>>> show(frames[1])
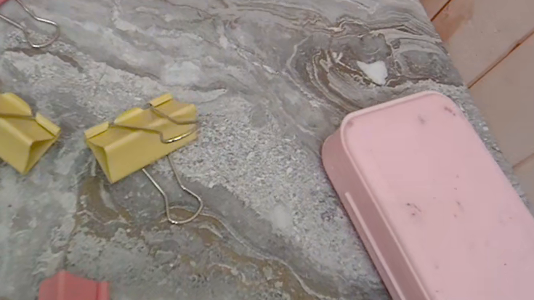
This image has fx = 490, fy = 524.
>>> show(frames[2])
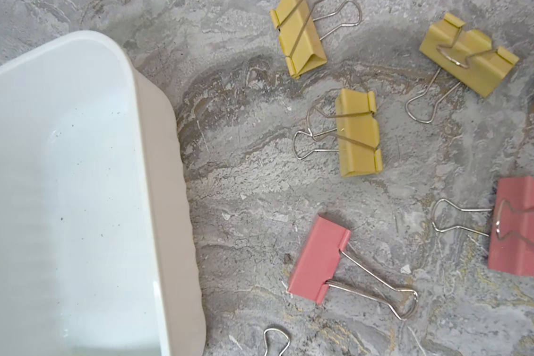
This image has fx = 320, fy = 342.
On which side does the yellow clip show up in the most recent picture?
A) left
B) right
B
